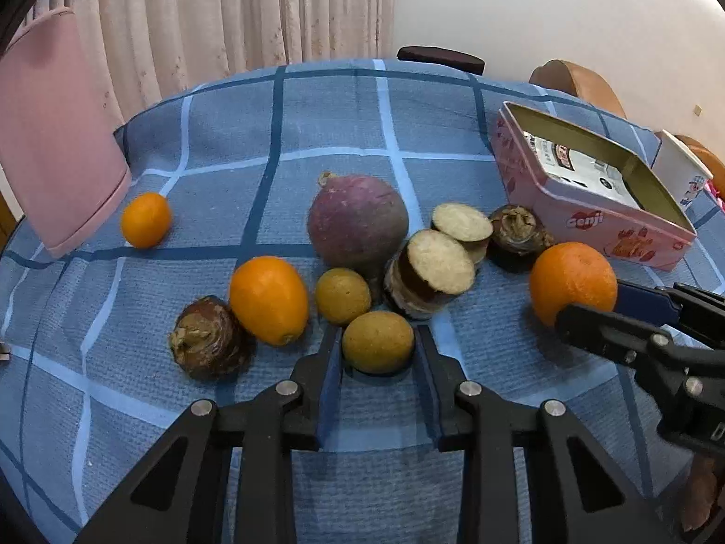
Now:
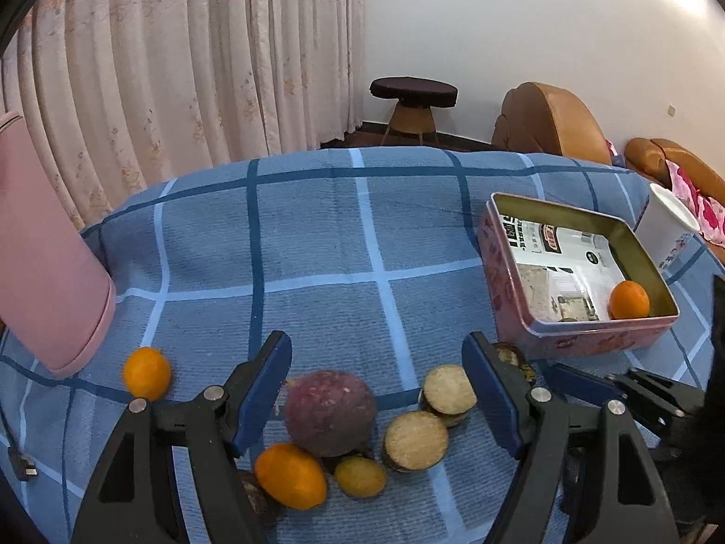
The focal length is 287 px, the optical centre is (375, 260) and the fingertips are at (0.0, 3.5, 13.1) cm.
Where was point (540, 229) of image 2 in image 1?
[553, 148]
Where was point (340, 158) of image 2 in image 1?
[364, 63]
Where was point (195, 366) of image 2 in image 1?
[198, 218]
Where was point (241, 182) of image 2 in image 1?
[269, 78]
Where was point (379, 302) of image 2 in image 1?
[391, 172]
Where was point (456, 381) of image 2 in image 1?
[467, 215]
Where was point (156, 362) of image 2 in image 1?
[159, 205]
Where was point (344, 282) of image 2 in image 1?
[358, 154]
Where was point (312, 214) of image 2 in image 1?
[334, 103]
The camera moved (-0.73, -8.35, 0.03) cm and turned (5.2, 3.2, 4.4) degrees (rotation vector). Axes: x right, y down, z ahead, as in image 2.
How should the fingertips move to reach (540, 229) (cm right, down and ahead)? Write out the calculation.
Same point in image 1: (553, 148)
Lens distortion: too large to triangulate
Depth: about 28.1 cm
Right of the camera: about 18.5 cm
Down from the camera: about -3.4 cm
Offset = (right, down, depth) - fingertips = (18.5, -3.4, 28.1) - (0.0, 3.5, 13.1) = (18.5, -6.9, 15.0) cm
If I closed now, would that point be between the fingertips? no
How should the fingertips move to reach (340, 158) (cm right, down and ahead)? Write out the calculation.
Same point in image 1: (364, 63)
Lens distortion: too large to triangulate
Depth: about 26.8 cm
Right of the camera: about -3.4 cm
Down from the camera: about -10.0 cm
Offset = (right, down, depth) - fingertips = (-3.4, -10.0, 26.8) - (0.0, 3.5, 13.1) = (-3.4, -13.5, 13.7) cm
If I closed now, would that point be between the fingertips? no
